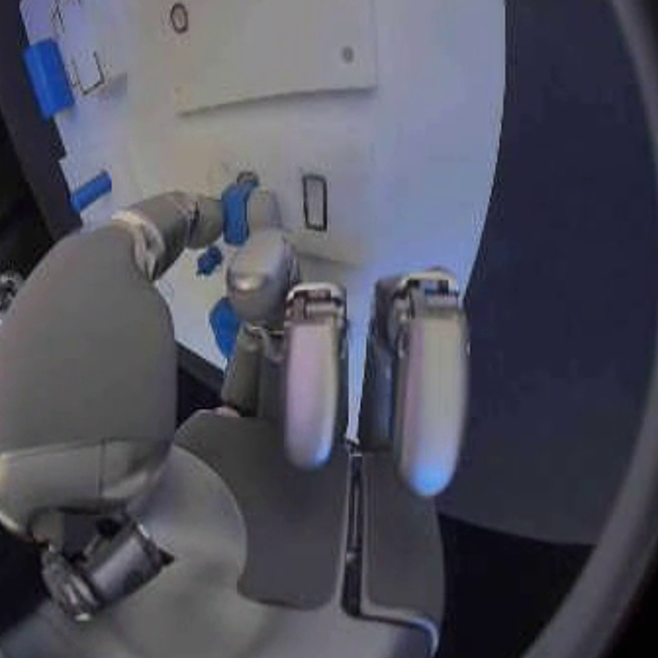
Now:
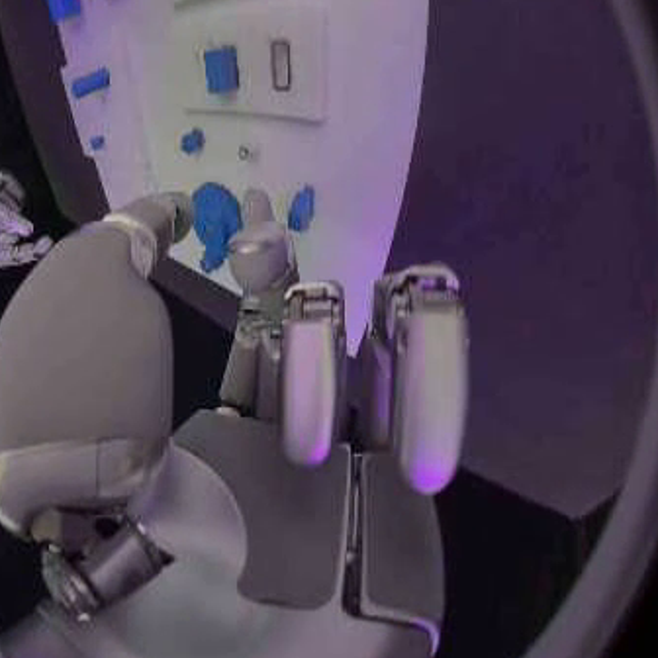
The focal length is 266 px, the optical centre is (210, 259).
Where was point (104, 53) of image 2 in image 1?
[103, 159]
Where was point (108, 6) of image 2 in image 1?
[102, 107]
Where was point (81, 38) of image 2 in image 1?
[77, 135]
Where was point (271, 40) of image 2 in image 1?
[302, 172]
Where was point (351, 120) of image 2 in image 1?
[398, 260]
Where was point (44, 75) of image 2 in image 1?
[43, 168]
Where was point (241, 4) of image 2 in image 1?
[263, 122]
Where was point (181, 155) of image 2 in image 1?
[198, 270]
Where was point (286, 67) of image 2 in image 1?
[322, 205]
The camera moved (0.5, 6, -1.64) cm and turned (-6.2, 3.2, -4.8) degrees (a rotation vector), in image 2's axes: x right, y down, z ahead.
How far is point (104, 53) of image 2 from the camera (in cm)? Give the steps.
Same point in image 1: (103, 159)
Lens distortion: too large to triangulate
Depth ~ 22.8 cm
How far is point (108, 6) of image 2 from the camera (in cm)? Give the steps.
Same point in image 1: (102, 107)
Lens distortion: too large to triangulate
Depth ~ 19.6 cm
